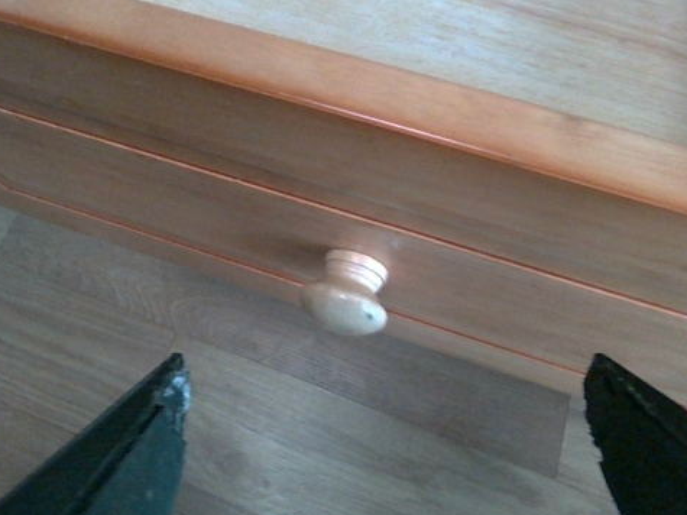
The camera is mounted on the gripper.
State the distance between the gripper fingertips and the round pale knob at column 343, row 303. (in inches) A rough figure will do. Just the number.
2
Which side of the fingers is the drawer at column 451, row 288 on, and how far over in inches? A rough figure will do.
1 to the right
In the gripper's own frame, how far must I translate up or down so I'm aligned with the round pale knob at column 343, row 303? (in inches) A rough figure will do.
1 down
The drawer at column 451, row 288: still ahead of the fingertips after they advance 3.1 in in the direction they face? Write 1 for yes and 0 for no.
0
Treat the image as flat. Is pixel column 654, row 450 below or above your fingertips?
below
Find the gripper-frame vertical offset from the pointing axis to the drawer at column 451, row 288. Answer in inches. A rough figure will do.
1 down
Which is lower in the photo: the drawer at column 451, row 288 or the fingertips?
the fingertips
